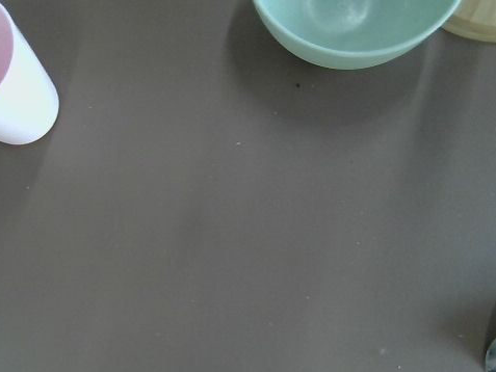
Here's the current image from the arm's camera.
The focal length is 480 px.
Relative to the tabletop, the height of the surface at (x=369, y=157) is 0.0 centimeters.
